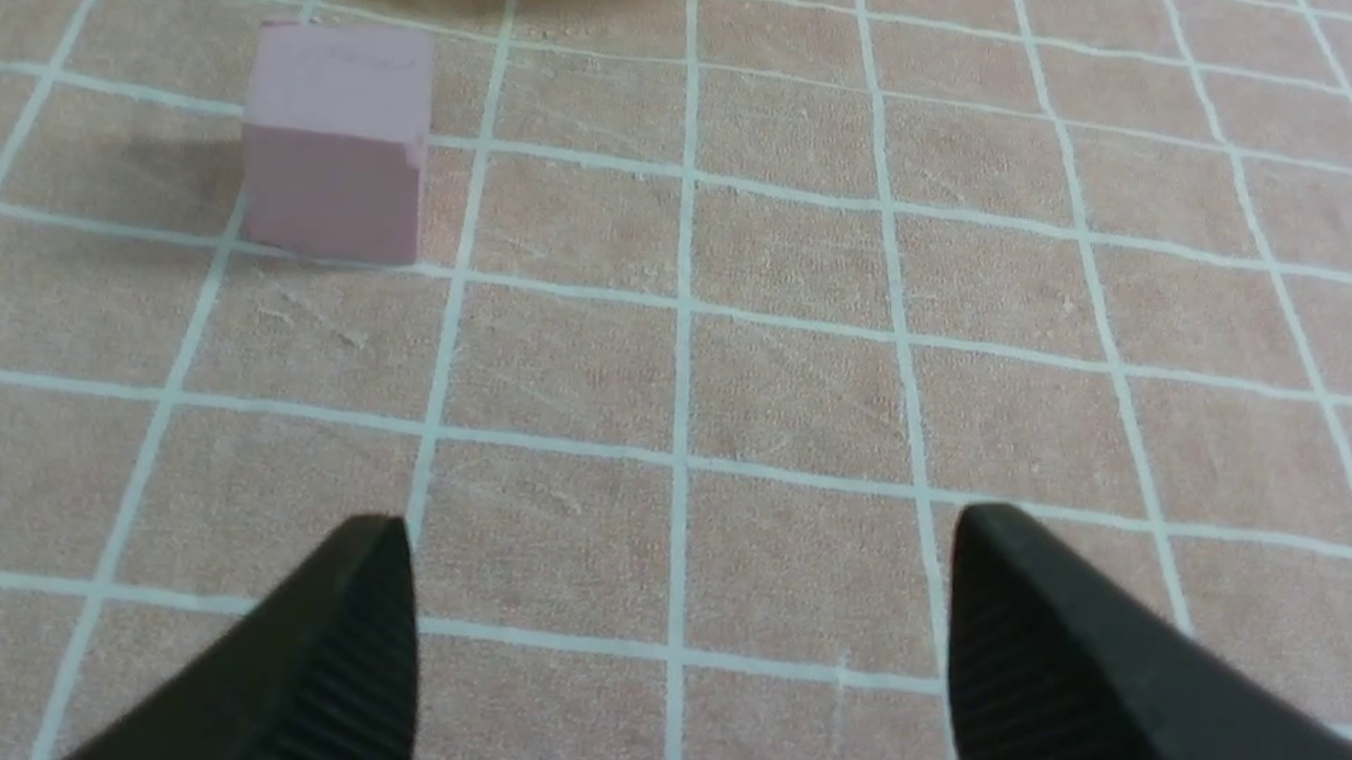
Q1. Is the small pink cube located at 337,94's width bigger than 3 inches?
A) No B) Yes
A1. A)

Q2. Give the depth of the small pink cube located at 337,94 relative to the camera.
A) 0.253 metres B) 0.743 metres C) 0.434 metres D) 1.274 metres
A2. A)

